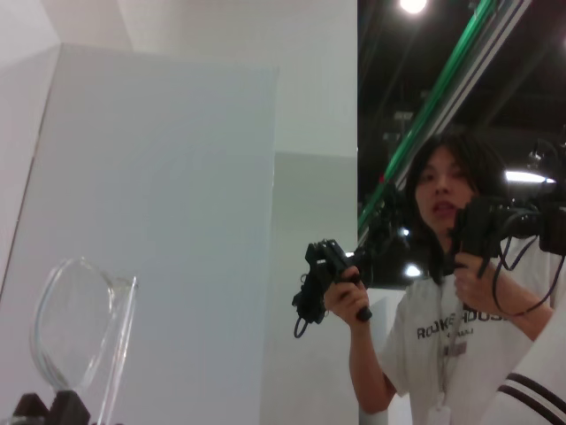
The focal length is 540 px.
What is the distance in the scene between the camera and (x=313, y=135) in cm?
223.5

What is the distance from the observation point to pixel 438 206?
1165 millimetres

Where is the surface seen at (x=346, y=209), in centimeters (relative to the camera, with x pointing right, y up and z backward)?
(27.1, 2.2, -211.0)

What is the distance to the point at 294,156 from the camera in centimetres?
219.2

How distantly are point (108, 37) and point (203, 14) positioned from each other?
3.986 ft

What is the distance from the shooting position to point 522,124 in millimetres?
4267

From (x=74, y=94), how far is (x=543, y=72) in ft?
12.178

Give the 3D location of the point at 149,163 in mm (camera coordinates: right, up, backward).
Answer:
(-210, 84, -883)

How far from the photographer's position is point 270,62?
7.750 feet

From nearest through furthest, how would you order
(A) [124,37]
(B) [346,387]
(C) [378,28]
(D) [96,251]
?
(D) [96,251]
(A) [124,37]
(B) [346,387]
(C) [378,28]

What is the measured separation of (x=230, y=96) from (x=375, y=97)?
388.5cm

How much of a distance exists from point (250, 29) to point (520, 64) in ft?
7.320

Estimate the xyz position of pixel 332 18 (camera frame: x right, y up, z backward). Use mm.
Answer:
(255, 900, -2481)

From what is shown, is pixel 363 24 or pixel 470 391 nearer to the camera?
pixel 470 391

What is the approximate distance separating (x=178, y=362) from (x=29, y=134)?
0.422 metres

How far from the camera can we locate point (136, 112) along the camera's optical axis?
0.909 m

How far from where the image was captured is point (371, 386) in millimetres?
1168

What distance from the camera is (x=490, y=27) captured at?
2945 mm

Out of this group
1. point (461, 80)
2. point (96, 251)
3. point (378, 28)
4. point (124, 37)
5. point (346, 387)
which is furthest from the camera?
point (378, 28)

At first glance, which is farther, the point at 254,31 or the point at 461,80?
the point at 461,80

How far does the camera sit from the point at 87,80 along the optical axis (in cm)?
92.0

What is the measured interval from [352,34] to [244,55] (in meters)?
0.507

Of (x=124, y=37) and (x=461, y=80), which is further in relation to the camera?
(x=461, y=80)
